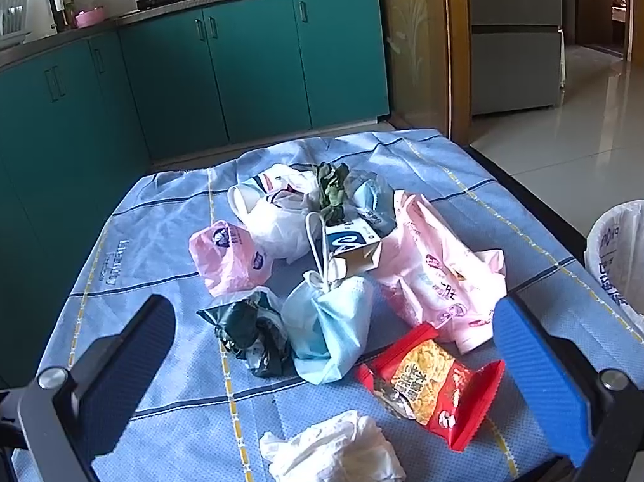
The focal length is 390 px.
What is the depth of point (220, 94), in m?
1.782
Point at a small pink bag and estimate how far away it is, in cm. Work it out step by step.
Pixel: (430, 277)
Edge pixels: (404, 319), (459, 240)
Span in the image = sqrt((459 - 404)^2 + (319 - 240)^2) = 96 px
Real span ≈ 7.6 cm
Depth = focal length * real span / span in the image = 390 * 7.6 / 96 = 30.9 cm
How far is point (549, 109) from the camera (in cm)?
206.3
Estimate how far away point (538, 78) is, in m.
1.944
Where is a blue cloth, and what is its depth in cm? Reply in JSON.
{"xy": [187, 477], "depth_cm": 19.3}
